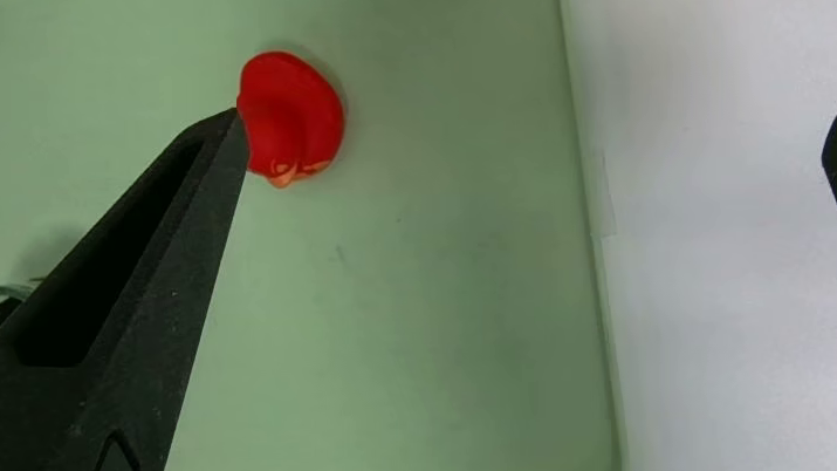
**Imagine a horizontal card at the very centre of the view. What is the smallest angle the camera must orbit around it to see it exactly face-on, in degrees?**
23

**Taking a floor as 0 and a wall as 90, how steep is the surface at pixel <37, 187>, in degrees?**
0

